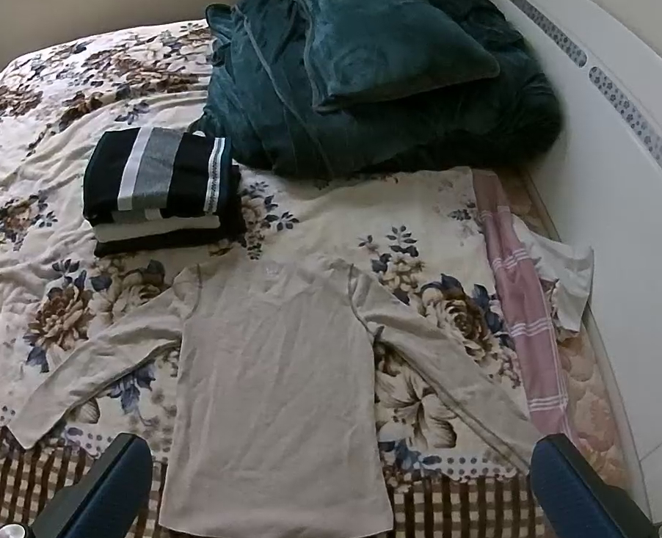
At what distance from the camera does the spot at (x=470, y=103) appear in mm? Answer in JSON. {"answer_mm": 943}
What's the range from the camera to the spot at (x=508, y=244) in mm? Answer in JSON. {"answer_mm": 864}
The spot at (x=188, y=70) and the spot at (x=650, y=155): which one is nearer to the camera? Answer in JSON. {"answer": "spot at (x=650, y=155)"}
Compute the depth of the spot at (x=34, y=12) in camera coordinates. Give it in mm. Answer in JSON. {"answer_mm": 1513}
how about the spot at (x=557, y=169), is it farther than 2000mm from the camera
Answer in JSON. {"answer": false}
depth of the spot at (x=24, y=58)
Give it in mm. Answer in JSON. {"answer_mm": 1462}
